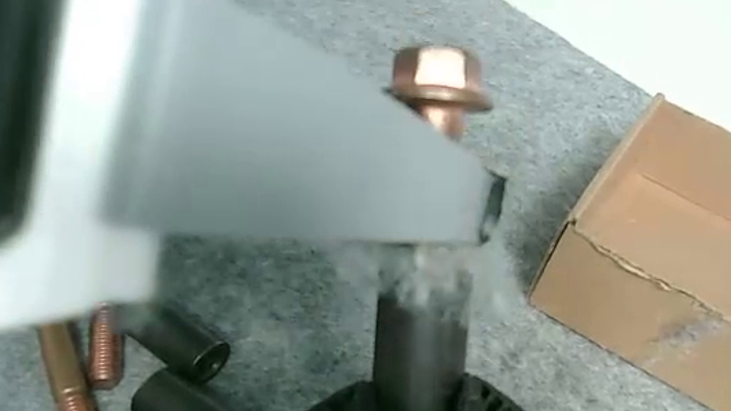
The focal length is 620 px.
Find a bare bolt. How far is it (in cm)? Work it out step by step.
Position in the image: (437, 79)
Opposite edges: (400, 51), (481, 110)
Apparent size = √((481 - 400)² + (110 - 51)²) = 100 px
Real size ≈ 1.6 cm
Depth = focal length × real size / apparent size = 620 × 1.6 / 100 = 9.9 cm
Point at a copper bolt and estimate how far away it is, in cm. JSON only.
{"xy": [76, 410], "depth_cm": 18.7}
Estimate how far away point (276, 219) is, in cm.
6.5
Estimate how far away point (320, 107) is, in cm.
6.6
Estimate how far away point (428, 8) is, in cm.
46.8
